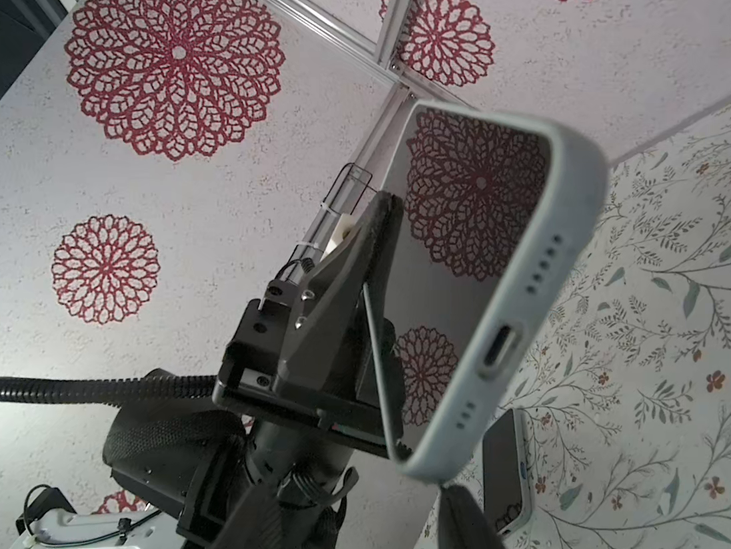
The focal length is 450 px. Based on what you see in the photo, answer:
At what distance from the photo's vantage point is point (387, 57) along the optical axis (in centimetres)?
80.1

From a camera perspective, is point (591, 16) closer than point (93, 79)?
Yes

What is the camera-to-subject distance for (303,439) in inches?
8.69

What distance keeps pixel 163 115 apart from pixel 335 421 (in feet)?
2.447

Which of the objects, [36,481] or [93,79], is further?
[93,79]

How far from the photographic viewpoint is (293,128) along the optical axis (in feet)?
2.664

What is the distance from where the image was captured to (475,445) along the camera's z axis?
8.7cm

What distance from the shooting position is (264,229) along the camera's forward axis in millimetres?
781

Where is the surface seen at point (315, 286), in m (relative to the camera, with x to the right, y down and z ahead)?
(-0.026, 0.005, 0.228)

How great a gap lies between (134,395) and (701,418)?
41.0 cm

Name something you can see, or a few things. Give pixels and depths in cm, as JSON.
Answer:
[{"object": "pale grey-blue phone case", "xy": [521, 294], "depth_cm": 7.8}]

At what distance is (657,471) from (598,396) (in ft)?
0.370

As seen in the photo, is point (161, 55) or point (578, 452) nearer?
point (578, 452)

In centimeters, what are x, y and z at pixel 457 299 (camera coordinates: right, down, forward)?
(2.0, 0.5, 9.6)

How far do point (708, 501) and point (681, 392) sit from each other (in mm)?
89

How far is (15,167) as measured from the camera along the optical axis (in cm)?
73.2

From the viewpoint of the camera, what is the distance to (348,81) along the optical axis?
2.751ft

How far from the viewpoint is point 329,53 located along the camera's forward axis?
2.760ft
